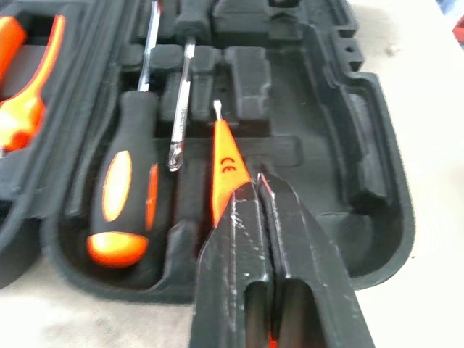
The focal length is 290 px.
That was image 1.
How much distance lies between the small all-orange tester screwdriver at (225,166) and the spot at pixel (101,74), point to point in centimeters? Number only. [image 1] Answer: 8
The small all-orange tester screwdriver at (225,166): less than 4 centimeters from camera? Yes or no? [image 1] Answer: No.
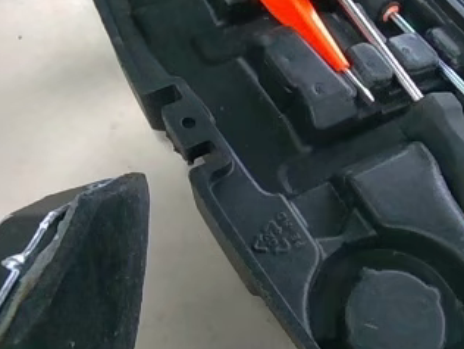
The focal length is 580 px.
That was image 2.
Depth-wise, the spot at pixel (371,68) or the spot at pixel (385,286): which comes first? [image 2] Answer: spot at pixel (385,286)
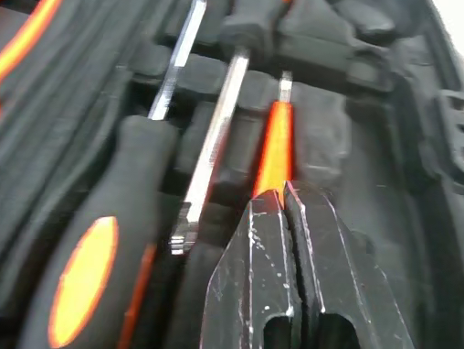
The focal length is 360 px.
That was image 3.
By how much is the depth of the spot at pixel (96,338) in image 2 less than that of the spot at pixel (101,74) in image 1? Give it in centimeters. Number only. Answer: 6
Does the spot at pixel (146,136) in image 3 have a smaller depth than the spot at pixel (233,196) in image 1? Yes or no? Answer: No.
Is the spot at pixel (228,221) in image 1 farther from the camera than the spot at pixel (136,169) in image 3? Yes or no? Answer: No.
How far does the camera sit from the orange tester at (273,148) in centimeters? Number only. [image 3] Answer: 11
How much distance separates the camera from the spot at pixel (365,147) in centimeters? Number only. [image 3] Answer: 14
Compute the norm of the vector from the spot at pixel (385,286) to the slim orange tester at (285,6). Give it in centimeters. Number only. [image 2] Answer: 12
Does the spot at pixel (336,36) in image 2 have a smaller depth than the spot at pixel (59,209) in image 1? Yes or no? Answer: No.
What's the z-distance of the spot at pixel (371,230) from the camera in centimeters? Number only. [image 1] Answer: 12
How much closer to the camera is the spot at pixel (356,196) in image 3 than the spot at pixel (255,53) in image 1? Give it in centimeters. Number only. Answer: 2
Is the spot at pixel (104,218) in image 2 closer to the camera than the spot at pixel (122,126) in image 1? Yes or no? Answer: Yes.
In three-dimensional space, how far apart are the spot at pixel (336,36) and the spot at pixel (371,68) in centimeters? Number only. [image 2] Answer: 3
